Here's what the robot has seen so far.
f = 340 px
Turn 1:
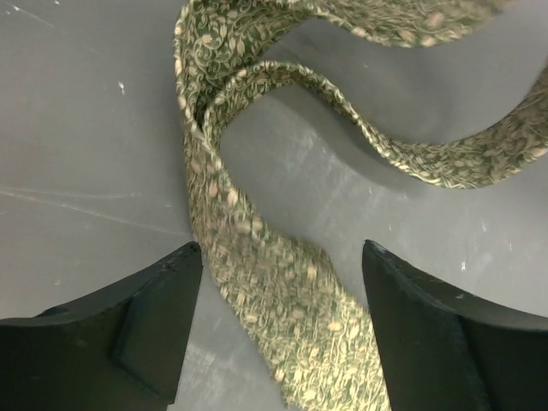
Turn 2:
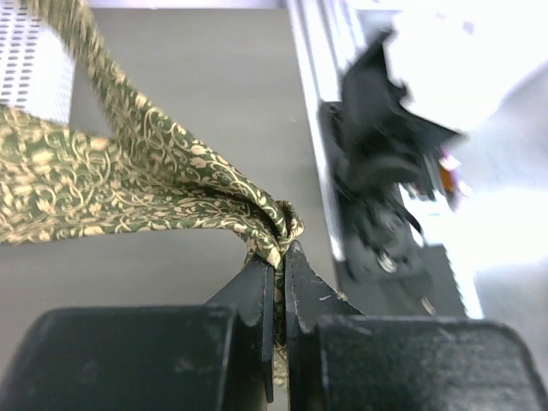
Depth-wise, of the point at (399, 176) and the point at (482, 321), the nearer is the point at (482, 321).
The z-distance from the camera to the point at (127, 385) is 3.0 cm.
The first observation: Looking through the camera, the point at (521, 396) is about 5.4 cm away.
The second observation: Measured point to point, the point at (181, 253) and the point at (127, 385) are 28.6 cm apart.
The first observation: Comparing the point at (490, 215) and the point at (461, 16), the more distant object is the point at (490, 215).
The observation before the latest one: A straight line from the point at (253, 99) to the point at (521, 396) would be 17.7 cm long.
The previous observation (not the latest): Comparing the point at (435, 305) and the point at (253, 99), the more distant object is the point at (253, 99).
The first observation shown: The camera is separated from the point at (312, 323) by 19.0 cm.
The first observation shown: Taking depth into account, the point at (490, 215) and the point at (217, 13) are 20.5 cm apart.
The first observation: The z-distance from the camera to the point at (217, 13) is 14.7 cm.
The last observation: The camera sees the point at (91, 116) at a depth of 34.8 cm.
